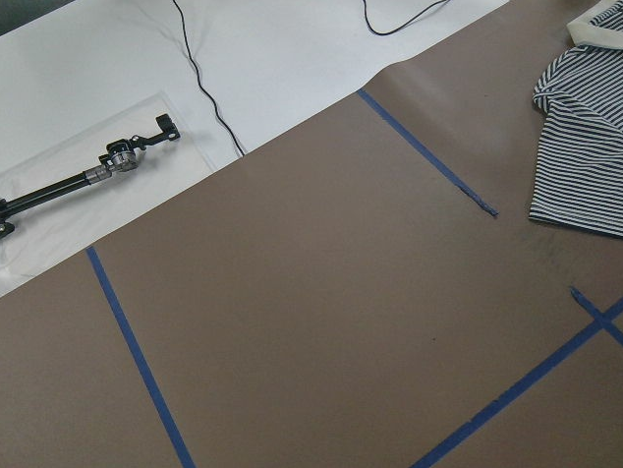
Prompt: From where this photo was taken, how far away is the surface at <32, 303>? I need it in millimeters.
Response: 526 mm or so.

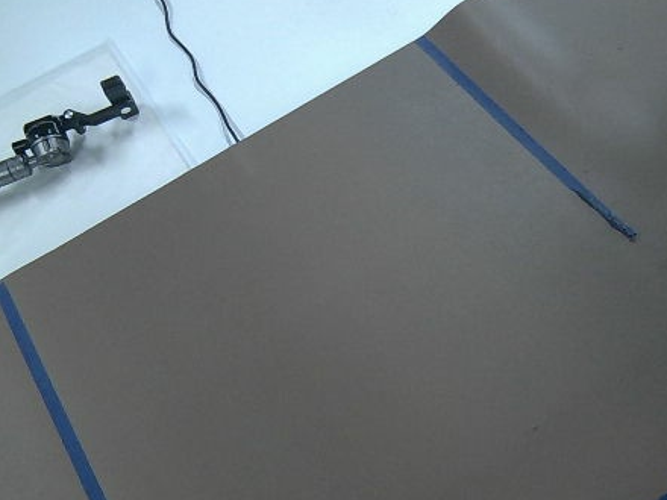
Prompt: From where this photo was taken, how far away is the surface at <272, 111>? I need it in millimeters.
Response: 745 mm or so.

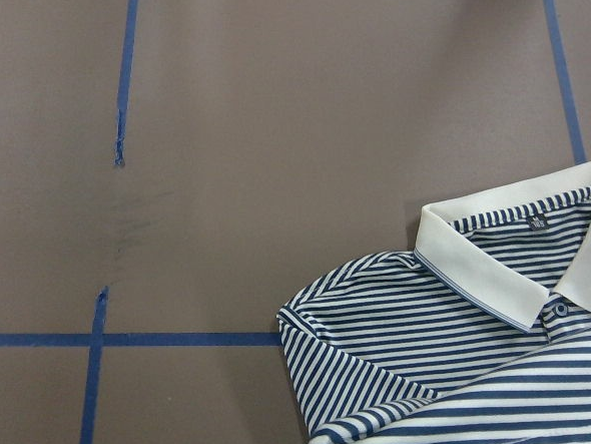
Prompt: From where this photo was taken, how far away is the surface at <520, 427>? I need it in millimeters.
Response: 257 mm or so.

